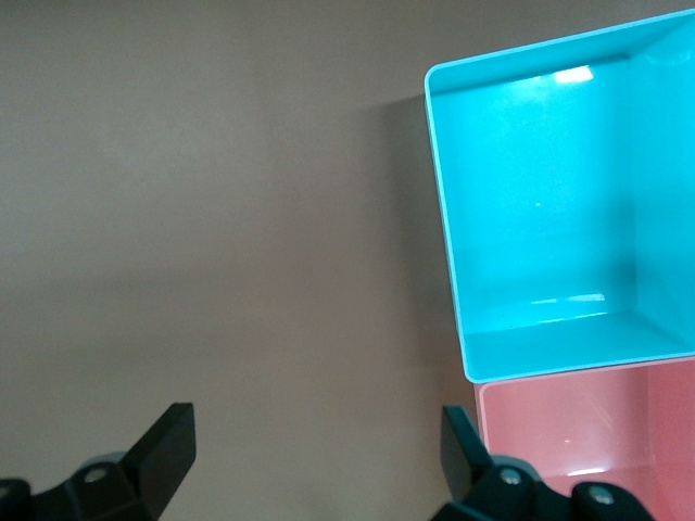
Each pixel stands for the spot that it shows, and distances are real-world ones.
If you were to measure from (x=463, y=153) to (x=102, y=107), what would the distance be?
432 mm

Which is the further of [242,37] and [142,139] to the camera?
[142,139]

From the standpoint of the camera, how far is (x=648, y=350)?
43.9 centimetres

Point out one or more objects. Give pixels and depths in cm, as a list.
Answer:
- blue bin (445,216): 41.2 cm

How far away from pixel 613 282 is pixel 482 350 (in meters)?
0.183

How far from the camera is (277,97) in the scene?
1.584ft

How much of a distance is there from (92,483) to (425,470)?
1.877 feet

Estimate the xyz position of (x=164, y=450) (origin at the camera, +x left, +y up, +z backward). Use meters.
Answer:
(0.056, -0.057, -0.125)

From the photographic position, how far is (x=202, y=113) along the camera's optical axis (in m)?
0.493

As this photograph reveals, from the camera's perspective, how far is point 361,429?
0.582 m

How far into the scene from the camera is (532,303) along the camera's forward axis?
52.4cm

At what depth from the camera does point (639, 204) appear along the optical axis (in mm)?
478

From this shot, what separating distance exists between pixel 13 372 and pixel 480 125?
0.715 meters

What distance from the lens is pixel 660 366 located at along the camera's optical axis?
20.13 inches

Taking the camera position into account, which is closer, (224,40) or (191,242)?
(224,40)

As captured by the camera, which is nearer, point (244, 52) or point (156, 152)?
point (244, 52)

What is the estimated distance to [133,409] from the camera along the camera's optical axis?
23.58 inches

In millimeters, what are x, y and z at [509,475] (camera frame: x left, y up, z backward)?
(-40, -53, -104)
